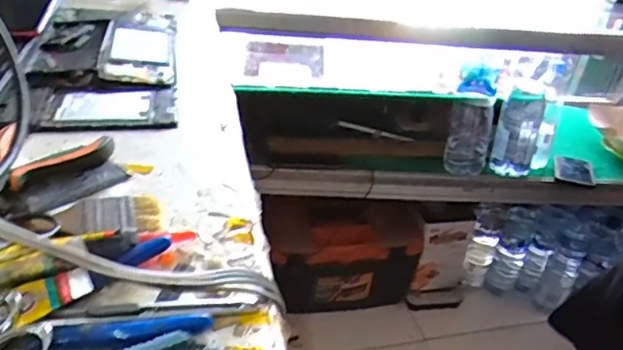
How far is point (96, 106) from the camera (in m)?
0.519
